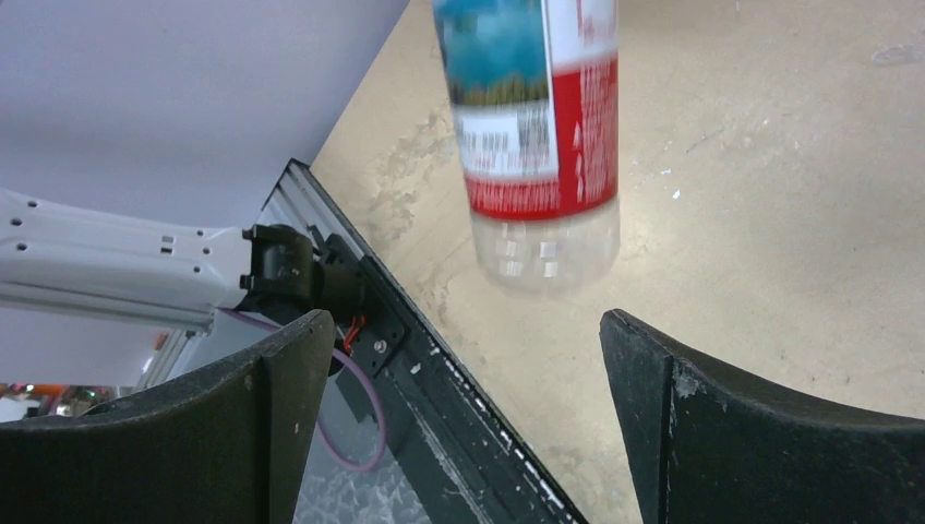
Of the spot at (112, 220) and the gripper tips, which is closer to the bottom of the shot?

the gripper tips

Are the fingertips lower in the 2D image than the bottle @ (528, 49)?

yep

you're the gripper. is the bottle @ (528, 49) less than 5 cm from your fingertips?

nope

